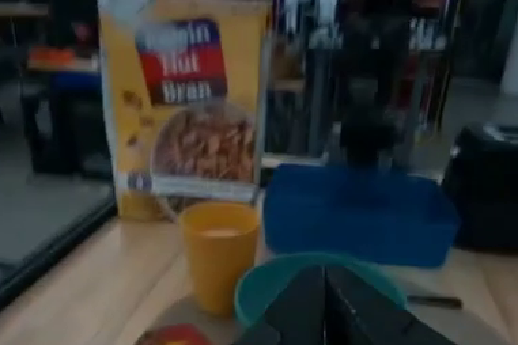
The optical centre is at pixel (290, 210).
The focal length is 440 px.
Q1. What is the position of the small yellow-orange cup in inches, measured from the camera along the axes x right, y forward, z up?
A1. (-3.0, 18.7, -0.6)

